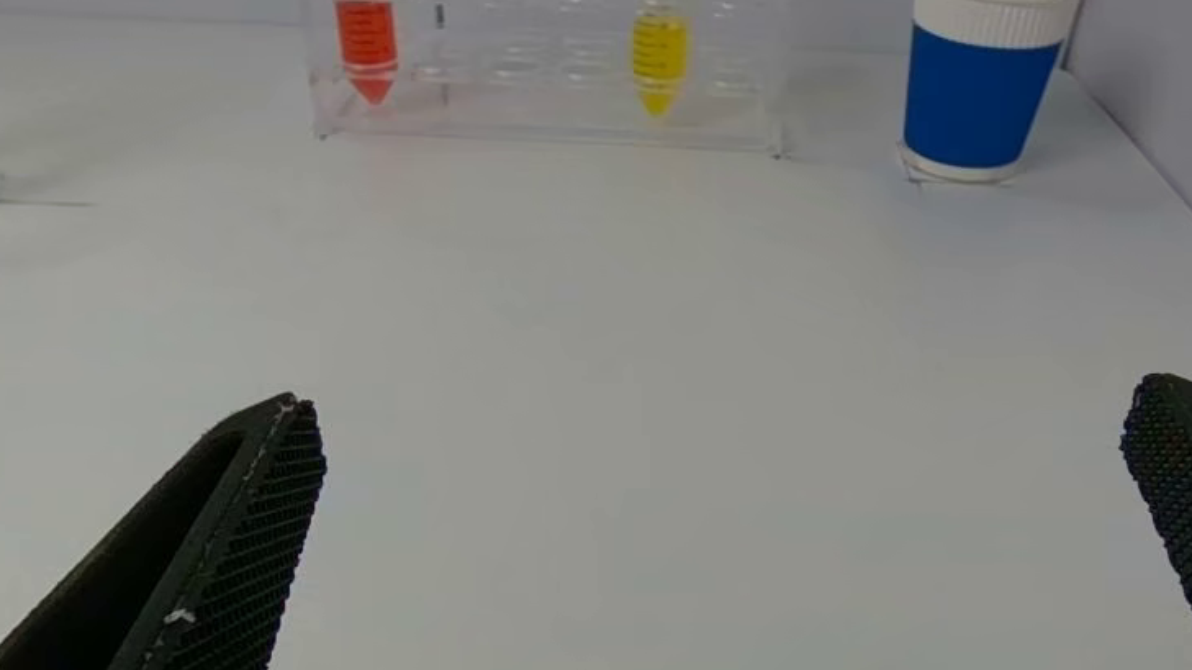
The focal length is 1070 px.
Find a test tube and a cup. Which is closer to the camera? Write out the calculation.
Test tube: at (367, 45), depth ~ 51.7 cm
Cup: at (994, 9), depth ~ 46.0 cm
Comparison: 46.0 < 51.7
Closer to the camera: cup
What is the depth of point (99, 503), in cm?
31.5
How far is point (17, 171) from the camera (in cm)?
49.2
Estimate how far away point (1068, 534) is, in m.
0.32
